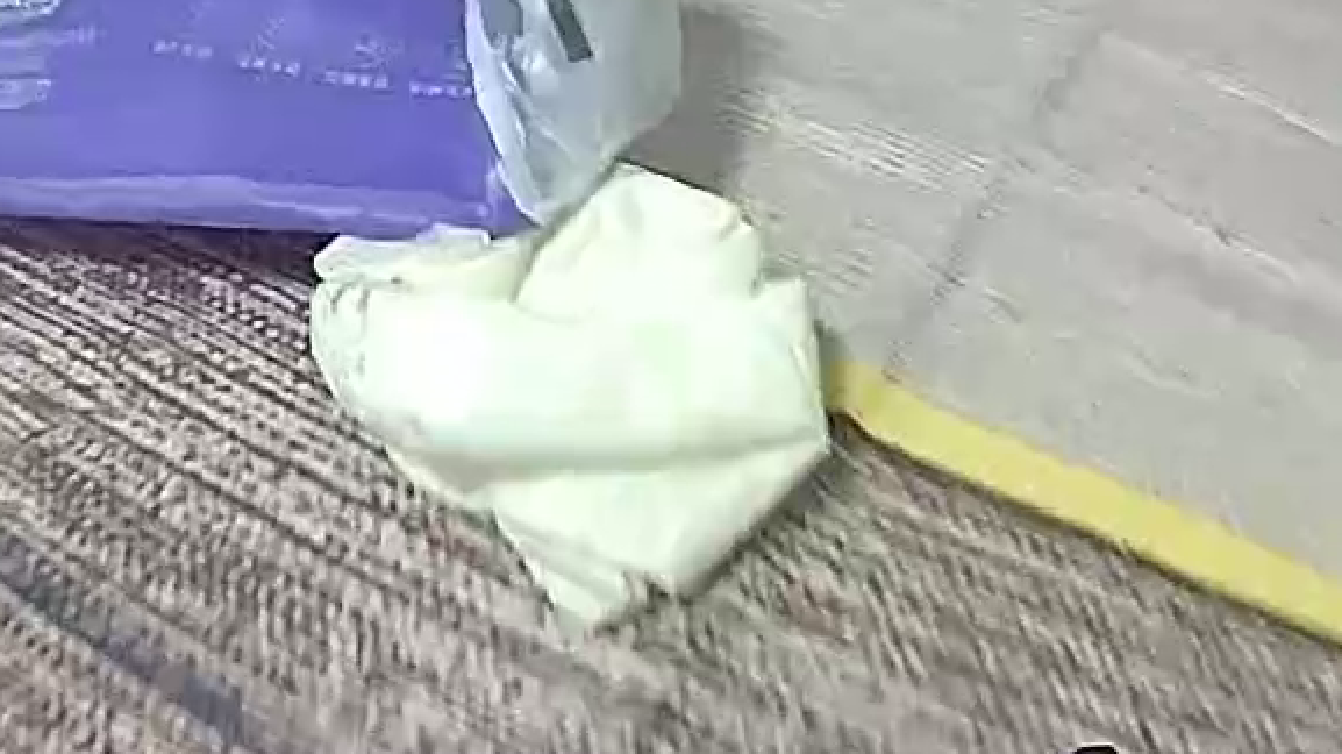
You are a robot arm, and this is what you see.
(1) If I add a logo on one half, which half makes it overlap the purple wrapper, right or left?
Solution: left
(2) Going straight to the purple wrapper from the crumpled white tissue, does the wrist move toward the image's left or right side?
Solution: left
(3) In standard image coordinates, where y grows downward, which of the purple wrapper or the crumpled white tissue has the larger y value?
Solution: the crumpled white tissue
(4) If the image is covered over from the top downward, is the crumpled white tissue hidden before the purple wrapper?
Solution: no
